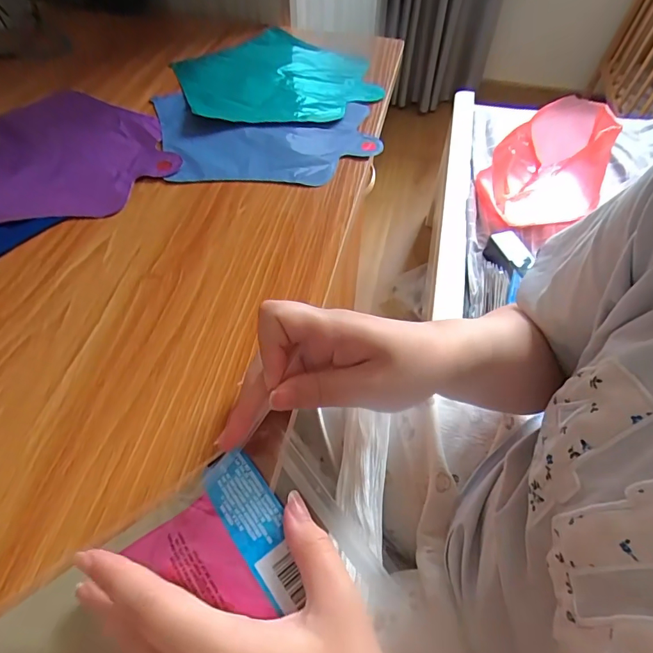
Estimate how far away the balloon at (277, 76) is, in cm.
52.2
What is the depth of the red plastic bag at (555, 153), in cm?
88.7
